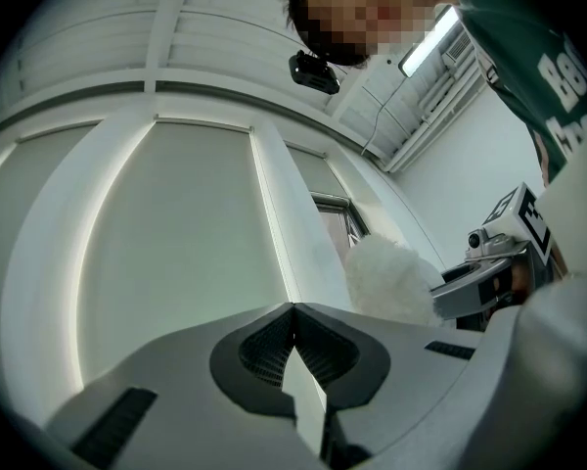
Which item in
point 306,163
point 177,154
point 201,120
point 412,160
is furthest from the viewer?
point 412,160

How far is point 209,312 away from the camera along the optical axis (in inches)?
15.14

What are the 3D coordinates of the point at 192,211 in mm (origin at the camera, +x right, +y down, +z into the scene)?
(-404, -92, 518)

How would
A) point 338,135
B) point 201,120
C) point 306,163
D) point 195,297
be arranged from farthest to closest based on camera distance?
point 338,135 > point 306,163 > point 201,120 > point 195,297

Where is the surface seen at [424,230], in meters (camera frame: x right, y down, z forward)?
(1.414, -0.045, 1.301)

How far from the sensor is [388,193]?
4.246ft

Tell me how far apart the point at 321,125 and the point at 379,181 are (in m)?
0.863

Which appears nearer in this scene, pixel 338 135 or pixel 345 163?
pixel 345 163

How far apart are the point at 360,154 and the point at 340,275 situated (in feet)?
6.534

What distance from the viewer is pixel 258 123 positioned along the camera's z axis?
939mm

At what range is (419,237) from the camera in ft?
3.590

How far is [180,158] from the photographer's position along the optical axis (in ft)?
2.017

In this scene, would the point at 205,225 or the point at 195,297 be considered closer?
the point at 195,297

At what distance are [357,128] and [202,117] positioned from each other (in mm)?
1709

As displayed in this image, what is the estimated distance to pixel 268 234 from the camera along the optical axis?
24.46 inches

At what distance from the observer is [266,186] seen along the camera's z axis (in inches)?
28.11

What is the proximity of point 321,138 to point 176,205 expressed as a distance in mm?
1390

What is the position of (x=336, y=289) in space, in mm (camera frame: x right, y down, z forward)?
(123, 157, 404)

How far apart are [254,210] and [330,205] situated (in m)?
0.699

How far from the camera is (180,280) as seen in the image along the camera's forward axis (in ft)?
1.284

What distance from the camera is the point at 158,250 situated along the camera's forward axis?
0.399 metres

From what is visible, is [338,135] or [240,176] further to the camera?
[338,135]

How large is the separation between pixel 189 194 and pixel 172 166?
21.8 centimetres
